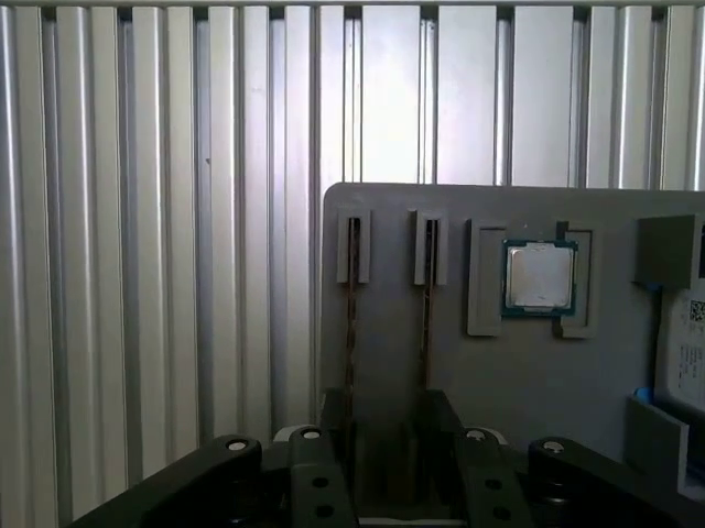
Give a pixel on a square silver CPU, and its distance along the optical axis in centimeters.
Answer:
[540,276], 21.0 centimeters

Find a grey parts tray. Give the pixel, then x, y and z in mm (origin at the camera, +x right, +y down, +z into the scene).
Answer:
(529, 384), at (91, 60, 225)

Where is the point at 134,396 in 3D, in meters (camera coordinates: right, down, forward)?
(-0.119, 0.070, 0.236)

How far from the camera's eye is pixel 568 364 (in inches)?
8.82

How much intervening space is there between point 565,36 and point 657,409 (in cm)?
19.1

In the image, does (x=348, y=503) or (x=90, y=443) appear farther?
(x=90, y=443)

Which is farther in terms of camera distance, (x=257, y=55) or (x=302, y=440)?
(x=257, y=55)

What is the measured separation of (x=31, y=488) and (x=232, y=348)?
140mm

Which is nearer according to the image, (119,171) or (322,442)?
(322,442)

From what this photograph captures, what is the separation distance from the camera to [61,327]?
236 millimetres

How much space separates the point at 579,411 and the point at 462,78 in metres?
0.184

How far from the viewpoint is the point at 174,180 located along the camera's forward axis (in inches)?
9.02

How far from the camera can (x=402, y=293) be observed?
0.729ft

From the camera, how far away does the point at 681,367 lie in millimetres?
201

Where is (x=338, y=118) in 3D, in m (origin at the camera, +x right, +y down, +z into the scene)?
(-0.007, -0.078, 0.226)

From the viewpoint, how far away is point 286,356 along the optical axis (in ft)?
0.762

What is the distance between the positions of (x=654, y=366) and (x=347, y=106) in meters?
0.209

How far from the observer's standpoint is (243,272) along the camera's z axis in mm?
231

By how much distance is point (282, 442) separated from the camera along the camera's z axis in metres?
0.115
